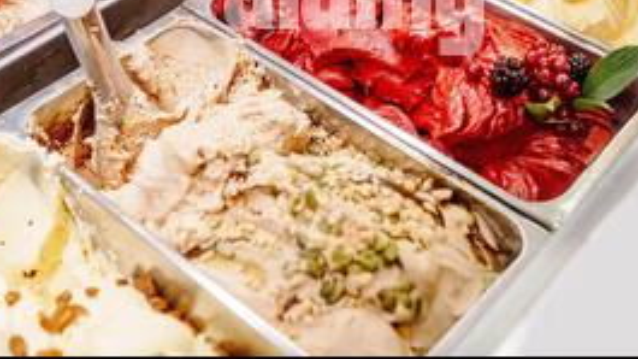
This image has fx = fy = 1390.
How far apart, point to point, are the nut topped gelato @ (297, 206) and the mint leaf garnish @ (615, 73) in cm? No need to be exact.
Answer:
22 cm
